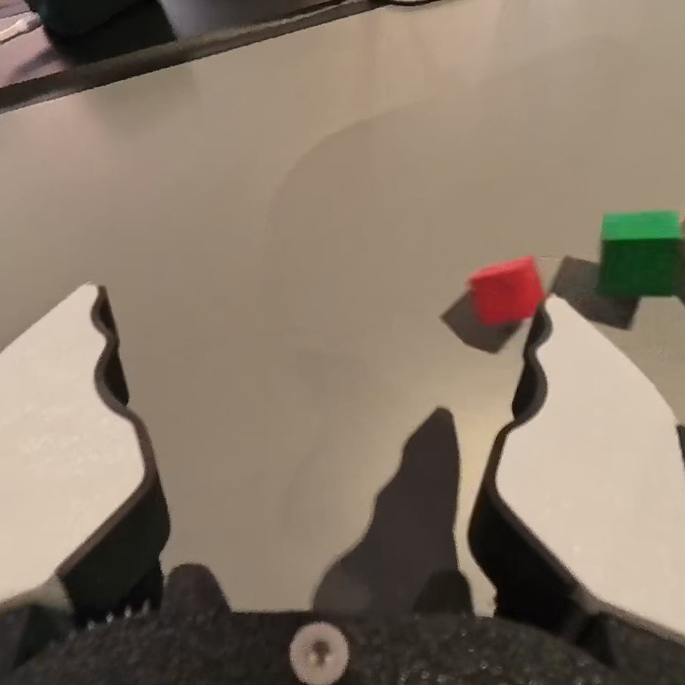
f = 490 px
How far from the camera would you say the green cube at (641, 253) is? About 19.0 cm.
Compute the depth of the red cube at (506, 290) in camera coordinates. About 18.9 cm.
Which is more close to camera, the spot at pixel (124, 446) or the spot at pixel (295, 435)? The spot at pixel (124, 446).
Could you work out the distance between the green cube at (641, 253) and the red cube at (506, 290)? About 5.3 cm.
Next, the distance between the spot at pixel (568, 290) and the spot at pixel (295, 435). About 13.3 cm.
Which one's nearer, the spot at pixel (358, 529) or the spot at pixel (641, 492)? The spot at pixel (641, 492).
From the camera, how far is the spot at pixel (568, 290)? About 21.6 cm.
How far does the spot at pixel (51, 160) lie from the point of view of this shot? About 25.8 cm.
